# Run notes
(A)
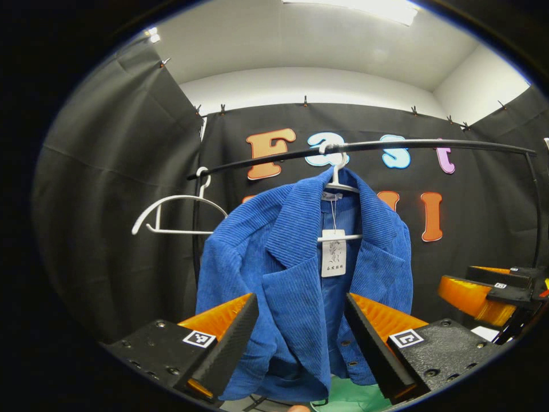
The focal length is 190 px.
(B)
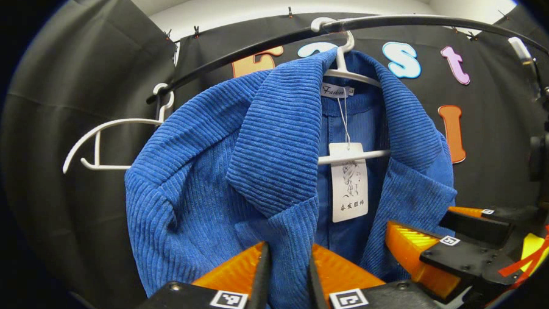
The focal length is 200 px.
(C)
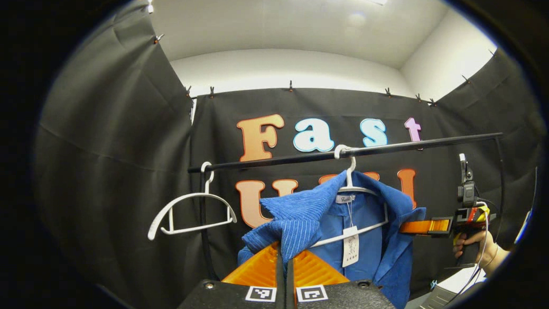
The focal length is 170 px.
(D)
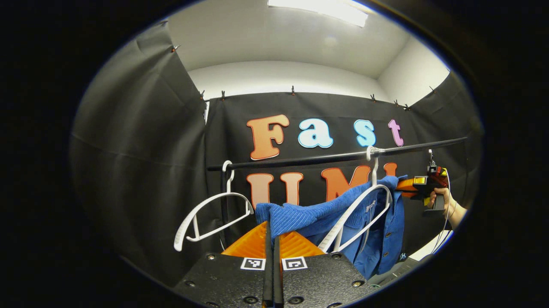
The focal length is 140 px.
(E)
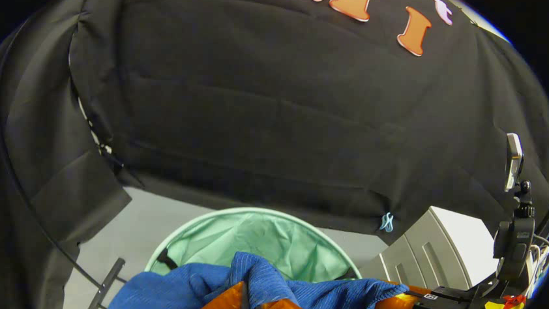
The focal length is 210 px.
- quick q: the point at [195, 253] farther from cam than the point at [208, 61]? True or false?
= False
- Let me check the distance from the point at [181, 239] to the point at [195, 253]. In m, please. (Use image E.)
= 0.063
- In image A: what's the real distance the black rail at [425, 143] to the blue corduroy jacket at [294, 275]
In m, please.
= 0.332
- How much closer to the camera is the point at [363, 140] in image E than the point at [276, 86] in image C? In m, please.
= 0.380
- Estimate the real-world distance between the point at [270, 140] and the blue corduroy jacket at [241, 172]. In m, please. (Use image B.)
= 0.030
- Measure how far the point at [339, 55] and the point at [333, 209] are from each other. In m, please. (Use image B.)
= 0.184
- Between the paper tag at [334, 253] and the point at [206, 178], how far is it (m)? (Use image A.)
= 0.385
